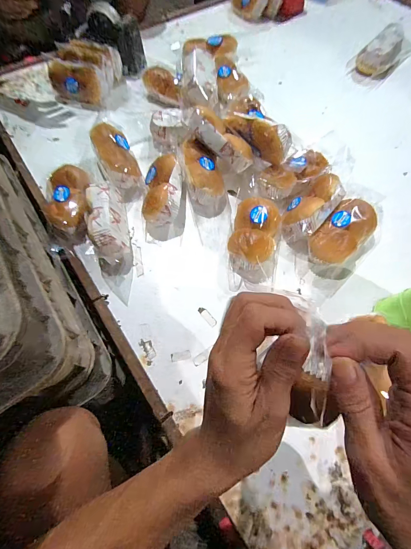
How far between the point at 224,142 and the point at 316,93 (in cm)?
36.2

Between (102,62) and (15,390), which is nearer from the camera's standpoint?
(15,390)

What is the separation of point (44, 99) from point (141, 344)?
65.8 centimetres

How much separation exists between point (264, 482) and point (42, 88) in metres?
0.938

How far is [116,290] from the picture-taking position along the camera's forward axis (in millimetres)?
500

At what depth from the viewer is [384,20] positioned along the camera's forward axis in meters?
0.863

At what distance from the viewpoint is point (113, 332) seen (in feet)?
1.527

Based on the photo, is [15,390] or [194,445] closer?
[194,445]

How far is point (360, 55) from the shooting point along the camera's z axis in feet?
2.388

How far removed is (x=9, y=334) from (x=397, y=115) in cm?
84.9

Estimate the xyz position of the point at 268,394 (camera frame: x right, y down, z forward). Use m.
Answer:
(0.039, 0.074, 0.184)

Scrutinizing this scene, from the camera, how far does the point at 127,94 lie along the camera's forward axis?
2.400 feet

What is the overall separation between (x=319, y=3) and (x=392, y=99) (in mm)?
510

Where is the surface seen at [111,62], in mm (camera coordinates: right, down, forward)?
(-220, -498, 697)

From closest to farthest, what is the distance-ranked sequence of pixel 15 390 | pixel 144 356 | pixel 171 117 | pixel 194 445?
pixel 194 445
pixel 15 390
pixel 144 356
pixel 171 117

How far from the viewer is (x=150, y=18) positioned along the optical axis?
2.944 ft

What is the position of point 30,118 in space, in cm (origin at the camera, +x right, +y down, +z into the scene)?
(-40.5, -36.0, 68.6)

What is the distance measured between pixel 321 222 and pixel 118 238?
0.340 meters

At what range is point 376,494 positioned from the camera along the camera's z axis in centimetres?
16.1

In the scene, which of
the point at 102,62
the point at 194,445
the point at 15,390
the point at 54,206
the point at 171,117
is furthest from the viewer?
the point at 102,62

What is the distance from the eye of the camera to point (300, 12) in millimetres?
909

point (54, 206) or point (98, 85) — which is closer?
point (54, 206)

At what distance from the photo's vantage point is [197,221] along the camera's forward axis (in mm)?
550
